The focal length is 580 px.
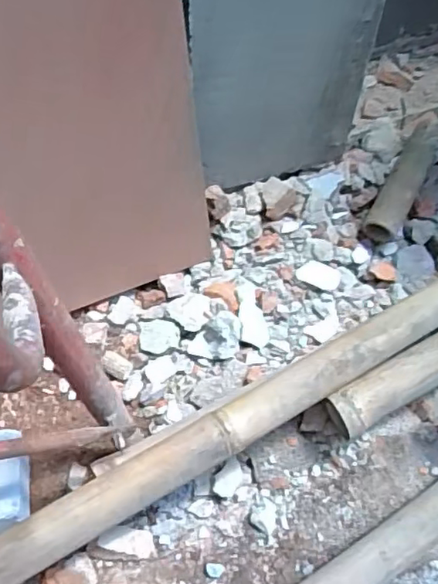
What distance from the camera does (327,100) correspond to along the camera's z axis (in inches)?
37.74

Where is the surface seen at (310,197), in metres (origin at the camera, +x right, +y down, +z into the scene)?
(0.165, -0.171, 1.070)

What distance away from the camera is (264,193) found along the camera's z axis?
1.05 meters

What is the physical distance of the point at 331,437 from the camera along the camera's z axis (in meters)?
0.89

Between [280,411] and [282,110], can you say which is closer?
[280,411]

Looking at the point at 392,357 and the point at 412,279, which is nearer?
the point at 392,357

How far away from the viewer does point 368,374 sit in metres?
0.82

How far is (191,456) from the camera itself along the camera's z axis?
2.385 ft

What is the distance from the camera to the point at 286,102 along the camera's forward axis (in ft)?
3.08

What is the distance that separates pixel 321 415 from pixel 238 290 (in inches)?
10.17

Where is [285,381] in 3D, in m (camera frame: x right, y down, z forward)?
(0.089, 0.121, 0.772)

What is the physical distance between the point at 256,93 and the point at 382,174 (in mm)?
354

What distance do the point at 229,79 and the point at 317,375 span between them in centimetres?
45.4

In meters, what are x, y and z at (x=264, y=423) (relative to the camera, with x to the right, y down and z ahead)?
(0.060, 0.175, 0.760)

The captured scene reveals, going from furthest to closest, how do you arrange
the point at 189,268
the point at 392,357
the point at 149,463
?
the point at 189,268
the point at 392,357
the point at 149,463

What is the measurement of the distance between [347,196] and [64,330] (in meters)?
0.70

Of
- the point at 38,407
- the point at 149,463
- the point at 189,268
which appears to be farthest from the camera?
the point at 189,268

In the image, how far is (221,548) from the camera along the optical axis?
0.81 m

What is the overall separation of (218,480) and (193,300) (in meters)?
0.31

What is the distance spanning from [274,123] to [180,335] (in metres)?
0.38

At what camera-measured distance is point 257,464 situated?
891 mm

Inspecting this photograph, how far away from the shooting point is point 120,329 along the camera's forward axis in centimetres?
99.6

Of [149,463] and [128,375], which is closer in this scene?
[149,463]
